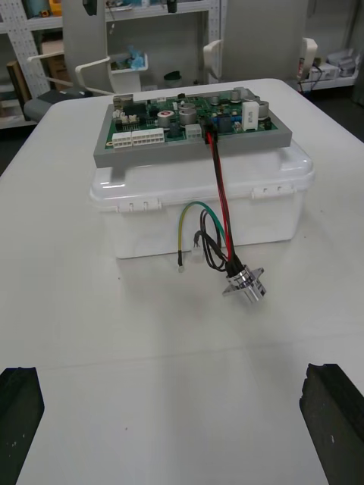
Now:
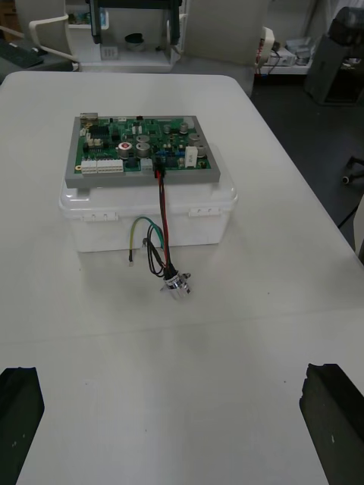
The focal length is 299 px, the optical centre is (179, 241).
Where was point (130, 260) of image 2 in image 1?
[180, 264]
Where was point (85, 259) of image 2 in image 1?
[125, 266]
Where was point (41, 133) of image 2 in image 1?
[81, 148]
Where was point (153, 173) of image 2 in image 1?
[203, 139]
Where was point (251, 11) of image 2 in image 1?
[288, 26]
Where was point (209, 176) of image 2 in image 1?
[277, 139]
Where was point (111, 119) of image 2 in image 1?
[148, 101]
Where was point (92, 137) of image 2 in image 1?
[127, 114]
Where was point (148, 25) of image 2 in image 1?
[185, 62]
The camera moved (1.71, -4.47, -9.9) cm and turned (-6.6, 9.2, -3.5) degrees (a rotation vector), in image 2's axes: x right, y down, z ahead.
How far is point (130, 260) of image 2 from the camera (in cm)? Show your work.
Match in image 1: (180, 264)
Lens distortion: small
Without the rotation = (180, 264) rotated by (6.6, -9.2, 3.5) degrees = (131, 228)
Parallax in y = 228 - 260 = -32 px
Pixels from centre = 228 - 241 = -13 px
Depth = (focal length * move down - pixels from centre * move ahead) / parallax = (299 * (-4.47) - (-13) * (-9.9)) / (-32) = (-1336.53 - 128.7) / (-32) = -1465.23 / (-32) = 45.8 cm
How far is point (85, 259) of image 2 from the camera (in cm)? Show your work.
Match in image 1: (125, 266)
Lens distortion: small
Without the rotation = (125, 266) rotated by (6.6, -9.2, 3.5) degrees = (73, 227)
Parallax in y = 227 - 259 = -32 px
Pixels from centre = 227 - 241 = -14 px
Depth = (focal length * move down - pixels from centre * move ahead) / parallax = (299 * (-4.47) - (-14) * (-9.9)) / (-32) = (-1336.53 - 138.6) / (-32) = -1475.13 / (-32) = 46.1 cm
